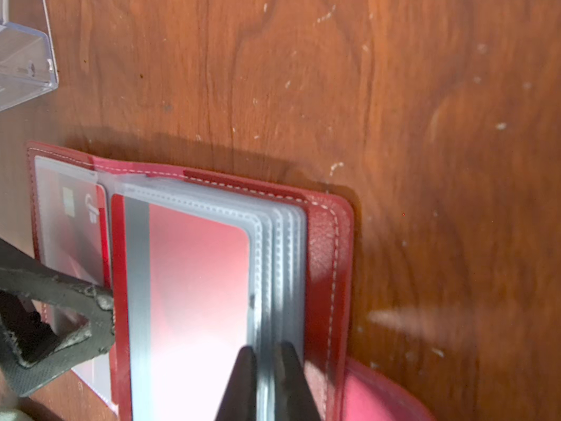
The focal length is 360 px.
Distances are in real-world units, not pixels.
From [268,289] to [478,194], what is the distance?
0.053m

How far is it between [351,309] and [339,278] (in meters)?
0.010

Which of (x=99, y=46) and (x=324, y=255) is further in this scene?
(x=99, y=46)

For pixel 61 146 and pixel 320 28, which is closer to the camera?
pixel 320 28

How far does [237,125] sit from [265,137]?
0.035 ft

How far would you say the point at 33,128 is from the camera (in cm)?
17.5

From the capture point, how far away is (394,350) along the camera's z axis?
0.096m

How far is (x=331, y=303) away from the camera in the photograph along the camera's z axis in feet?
0.321

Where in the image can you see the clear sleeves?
(282, 229)

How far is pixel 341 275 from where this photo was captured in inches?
3.73

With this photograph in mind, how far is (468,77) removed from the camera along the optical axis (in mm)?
71

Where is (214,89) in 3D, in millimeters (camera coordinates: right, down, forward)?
(-21, -36, 106)

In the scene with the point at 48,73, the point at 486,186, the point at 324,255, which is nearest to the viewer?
the point at 486,186

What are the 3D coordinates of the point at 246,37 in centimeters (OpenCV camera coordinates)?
(-1.0, -4.6, 9.6)

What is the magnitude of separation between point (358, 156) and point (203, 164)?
2.09 inches

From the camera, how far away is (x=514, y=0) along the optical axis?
6.4 cm

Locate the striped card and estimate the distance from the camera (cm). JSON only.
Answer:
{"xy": [197, 290], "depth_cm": 10.7}

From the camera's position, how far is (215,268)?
10.2 cm

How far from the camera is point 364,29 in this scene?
7.9 cm
